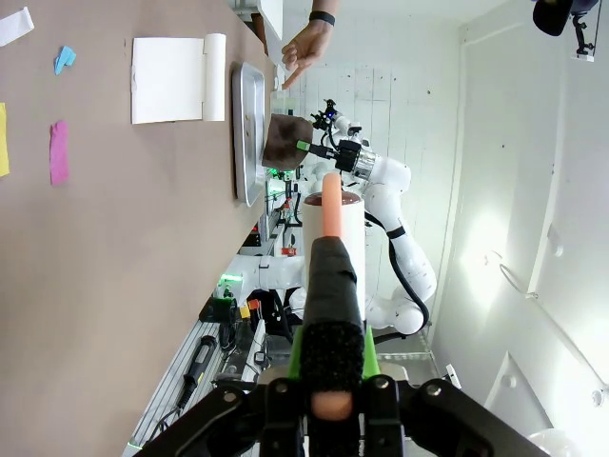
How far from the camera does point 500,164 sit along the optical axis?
2750mm

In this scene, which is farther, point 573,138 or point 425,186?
point 425,186

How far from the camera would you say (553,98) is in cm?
183.4

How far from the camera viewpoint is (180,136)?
1.592 ft

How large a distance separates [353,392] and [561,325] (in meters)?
2.48

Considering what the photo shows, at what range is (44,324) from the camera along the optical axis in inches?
8.42

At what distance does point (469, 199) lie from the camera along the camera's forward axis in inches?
137.47

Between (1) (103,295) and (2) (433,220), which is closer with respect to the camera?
(1) (103,295)

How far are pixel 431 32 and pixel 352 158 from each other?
334.3 centimetres

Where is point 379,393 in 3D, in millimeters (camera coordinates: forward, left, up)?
(90, -21, -46)

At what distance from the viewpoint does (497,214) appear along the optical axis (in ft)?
9.32

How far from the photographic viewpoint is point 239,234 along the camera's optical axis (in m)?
0.88

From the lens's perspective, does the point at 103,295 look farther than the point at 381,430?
Yes

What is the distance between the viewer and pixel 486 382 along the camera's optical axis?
9.135 ft

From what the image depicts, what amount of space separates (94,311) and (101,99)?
0.680 ft

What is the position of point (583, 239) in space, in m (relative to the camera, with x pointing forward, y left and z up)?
(1.635, -1.722, -0.034)

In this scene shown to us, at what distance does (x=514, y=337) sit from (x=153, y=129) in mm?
2961

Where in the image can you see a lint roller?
(335, 223)
